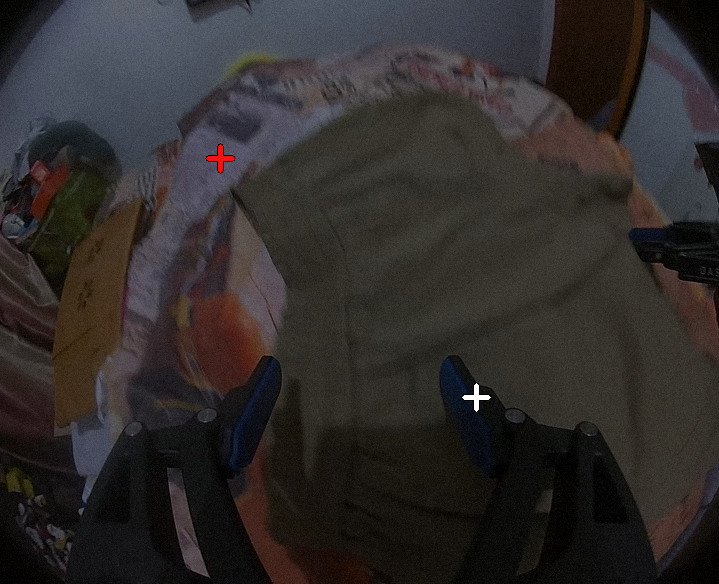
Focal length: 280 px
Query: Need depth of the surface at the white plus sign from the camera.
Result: Roughly 3.2 inches
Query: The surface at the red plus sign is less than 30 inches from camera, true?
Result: Yes
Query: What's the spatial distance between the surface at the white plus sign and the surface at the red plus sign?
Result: Roughly 20.8 inches
